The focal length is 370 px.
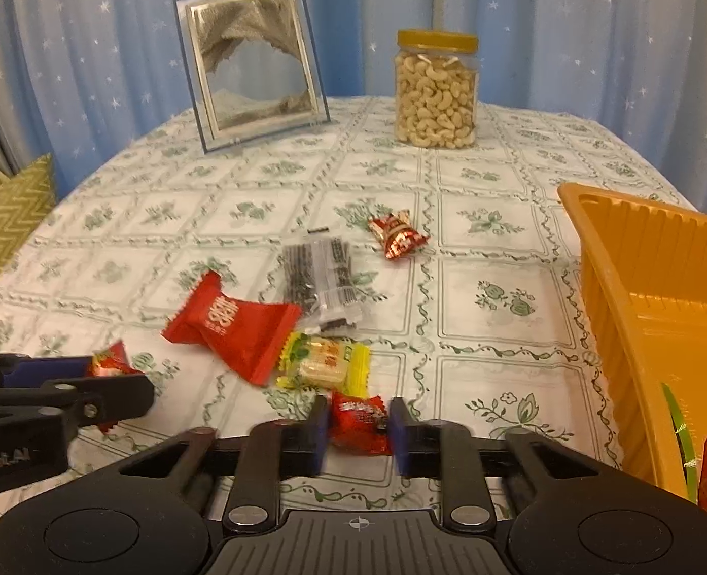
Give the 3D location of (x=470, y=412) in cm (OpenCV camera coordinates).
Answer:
(5.5, 5.8, 16.6)

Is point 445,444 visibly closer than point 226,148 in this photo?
Yes

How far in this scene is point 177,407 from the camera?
0.577 feet

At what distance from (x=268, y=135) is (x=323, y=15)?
14.79 inches

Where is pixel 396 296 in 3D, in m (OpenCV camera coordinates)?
(0.026, 0.005, 0.229)

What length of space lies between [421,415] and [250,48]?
45.5 cm

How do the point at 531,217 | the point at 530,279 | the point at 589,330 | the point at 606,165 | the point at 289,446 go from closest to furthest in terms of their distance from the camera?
the point at 289,446
the point at 589,330
the point at 530,279
the point at 531,217
the point at 606,165

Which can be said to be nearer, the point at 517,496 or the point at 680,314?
the point at 517,496

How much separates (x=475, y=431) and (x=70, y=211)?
49.5cm

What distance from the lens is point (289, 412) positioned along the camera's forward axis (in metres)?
0.17

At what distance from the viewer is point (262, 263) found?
0.862 ft

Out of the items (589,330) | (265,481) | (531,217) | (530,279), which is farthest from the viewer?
(531,217)

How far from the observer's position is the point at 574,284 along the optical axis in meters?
0.23

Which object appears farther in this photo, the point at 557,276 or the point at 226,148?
the point at 226,148

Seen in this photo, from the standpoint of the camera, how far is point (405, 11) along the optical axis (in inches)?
20.83

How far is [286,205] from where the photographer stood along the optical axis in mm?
320

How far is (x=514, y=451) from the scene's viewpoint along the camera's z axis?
74mm

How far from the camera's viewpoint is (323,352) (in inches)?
7.13

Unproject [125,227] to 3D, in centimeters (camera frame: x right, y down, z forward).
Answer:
(-22.5, -6.3, 32.5)

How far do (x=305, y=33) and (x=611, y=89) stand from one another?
2.034 ft

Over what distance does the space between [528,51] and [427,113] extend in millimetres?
400

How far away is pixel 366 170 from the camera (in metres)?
0.36

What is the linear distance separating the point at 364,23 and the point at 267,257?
538mm
